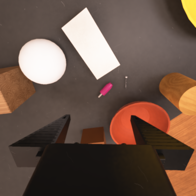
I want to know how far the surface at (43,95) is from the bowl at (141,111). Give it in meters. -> 0.204 m
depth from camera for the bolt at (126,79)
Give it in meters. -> 0.240 m
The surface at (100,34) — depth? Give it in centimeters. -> 19.1 cm
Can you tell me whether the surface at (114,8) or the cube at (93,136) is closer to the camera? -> the surface at (114,8)
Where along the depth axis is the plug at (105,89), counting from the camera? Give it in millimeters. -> 241 mm
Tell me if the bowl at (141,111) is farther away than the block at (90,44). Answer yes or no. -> yes
